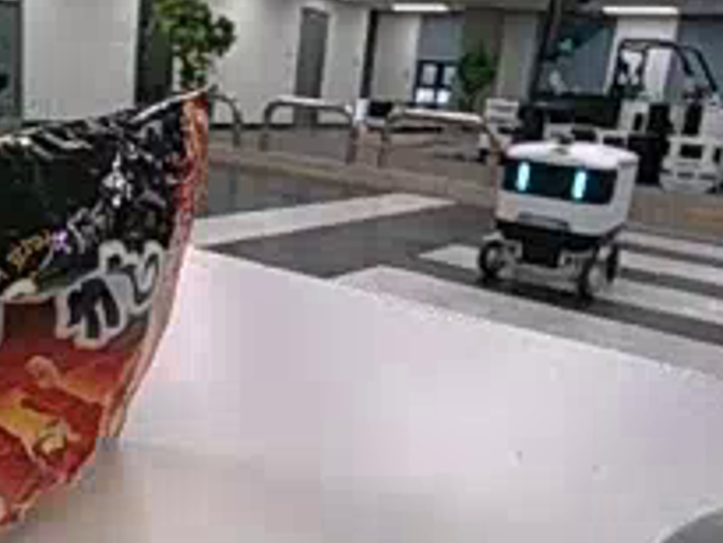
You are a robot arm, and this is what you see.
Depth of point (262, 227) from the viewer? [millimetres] 4917 mm
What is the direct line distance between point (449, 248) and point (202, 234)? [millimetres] 1518 mm
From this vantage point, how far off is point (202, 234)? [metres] 4.475 m
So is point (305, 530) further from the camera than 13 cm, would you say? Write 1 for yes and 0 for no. 1
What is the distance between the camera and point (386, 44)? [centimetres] 1137.8 cm
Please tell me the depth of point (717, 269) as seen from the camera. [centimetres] 509.0 cm
